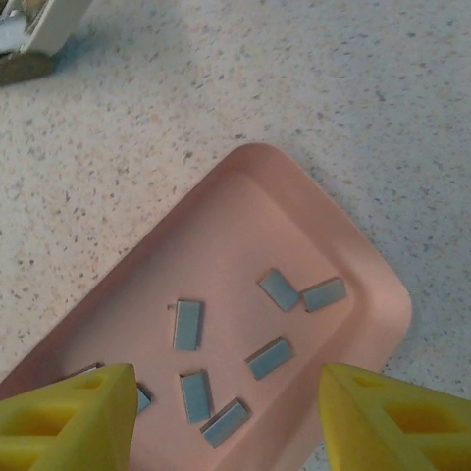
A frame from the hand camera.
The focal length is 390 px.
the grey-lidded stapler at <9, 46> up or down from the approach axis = up
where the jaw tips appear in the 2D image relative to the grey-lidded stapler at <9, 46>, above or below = below
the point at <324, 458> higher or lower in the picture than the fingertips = lower
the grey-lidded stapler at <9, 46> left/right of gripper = left
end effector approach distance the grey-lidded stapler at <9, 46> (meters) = 0.126
